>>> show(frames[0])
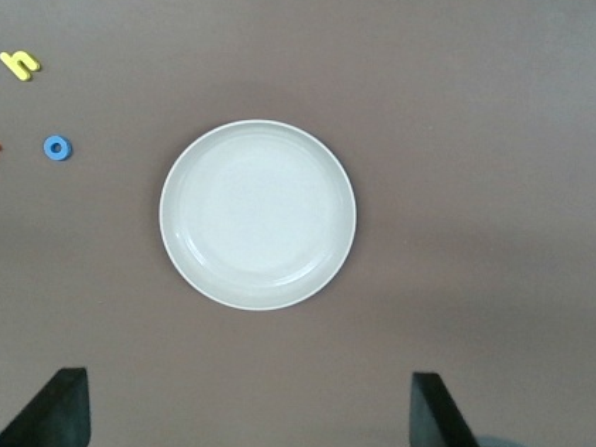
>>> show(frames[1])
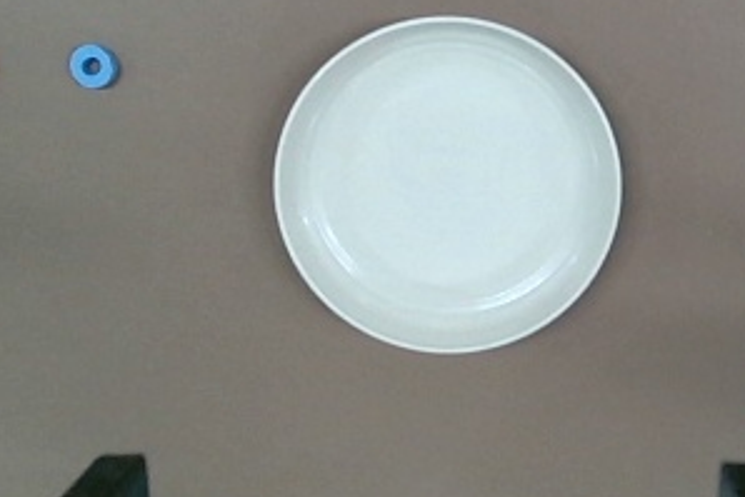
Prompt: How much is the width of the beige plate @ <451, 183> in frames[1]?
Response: 20.1cm.

